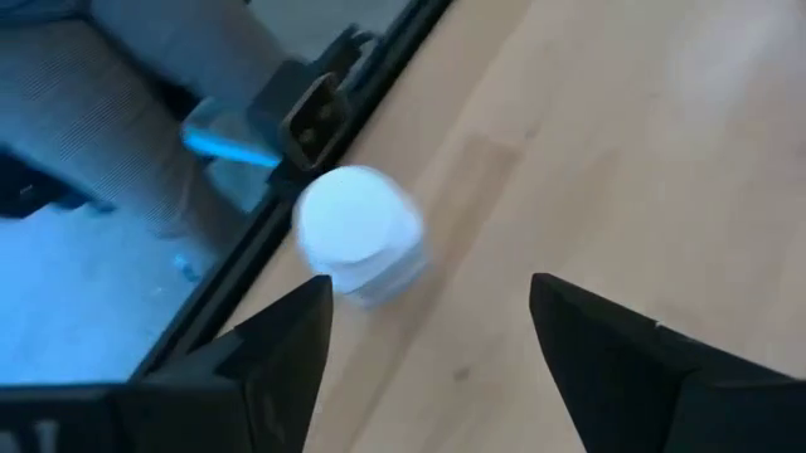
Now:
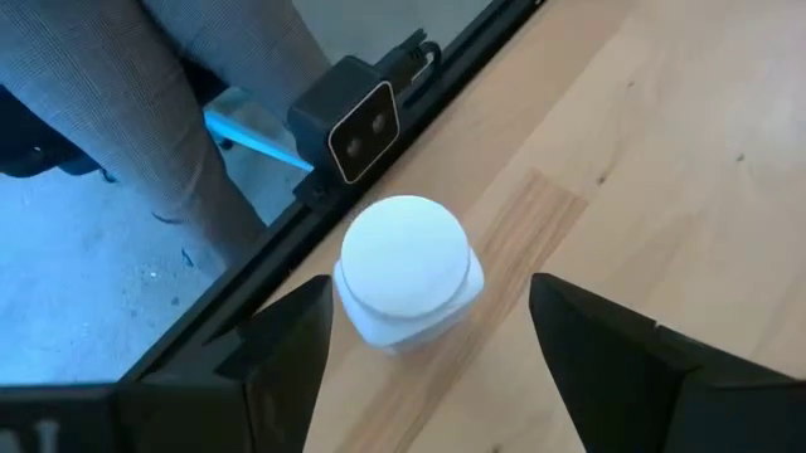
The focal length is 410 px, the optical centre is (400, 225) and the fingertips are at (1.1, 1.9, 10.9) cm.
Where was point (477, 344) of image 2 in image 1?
[442, 284]
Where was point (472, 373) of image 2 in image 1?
[439, 312]
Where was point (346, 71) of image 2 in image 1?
[290, 70]
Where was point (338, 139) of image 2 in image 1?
[292, 131]
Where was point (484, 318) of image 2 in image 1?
[444, 263]
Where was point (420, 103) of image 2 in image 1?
[367, 86]
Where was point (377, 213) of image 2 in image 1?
[322, 188]
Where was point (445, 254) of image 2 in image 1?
[384, 213]
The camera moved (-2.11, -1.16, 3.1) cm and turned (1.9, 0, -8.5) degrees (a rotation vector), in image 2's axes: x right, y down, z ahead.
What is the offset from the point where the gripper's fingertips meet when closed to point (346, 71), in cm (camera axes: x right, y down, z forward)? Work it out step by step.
Match in image 1: (290, 70)
Lens distortion: small
Corrected for the turn = (290, 70) rotated by (-1.9, 0, 8.5) degrees = (314, 71)
Disparity in x = 314 - 346 = -32 px
Pixels from centre = 314 - 400 = -86 px
Depth = (focal length × move right - pixels from centre × move ahead) / disparity = (410 × (-2.11) - (-86) × 3.1) / (-32) = (-865.1 - (-266.6)) / (-32) = -598.5 / (-32) = 18.7 cm
Right of the camera = (x - centre x) × depth / focal length = (346 - 400) × 18.7 / 410 = -2.5 cm
Down from the camera = (y - centre y) × depth / focal length = (71 - 225) × 18.7 / 410 = -7.0 cm
Offset = (right, down, depth) - fingertips = (-2.5, -7.0, 18.7) - (1.1, 1.9, 10.9) = (-3.6, -8.9, 7.8) cm
Would closing now pinch that exact spot? no
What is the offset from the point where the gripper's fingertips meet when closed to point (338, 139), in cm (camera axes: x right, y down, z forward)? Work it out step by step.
Match in image 1: (292, 131)
Lens distortion: small
Corrected for the turn = (292, 131) rotated by (-1.9, 0, 8.5) degrees = (307, 130)
Disparity in x = 307 - 338 = -31 px
Pixels from centre = 307 - 400 = -93 px
Depth = (focal length × move right - pixels from centre × move ahead) / disparity = (410 × (-2.11) - (-93) × 3.1) / (-31) = (-865.1 - (-288.3)) / (-31) = -576.8 / (-31) = 18.6 cm
Right of the camera = (x - centre x) × depth / focal length = (338 - 400) × 18.6 / 410 = -2.8 cm
Down from the camera = (y - centre y) × depth / focal length = (139 - 225) × 18.6 / 410 = -3.9 cm
Offset = (right, down, depth) - fingertips = (-2.8, -3.9, 18.6) - (1.1, 1.9, 10.9) = (-3.9, -5.8, 7.7) cm
Would closing now pinch that exact spot? no
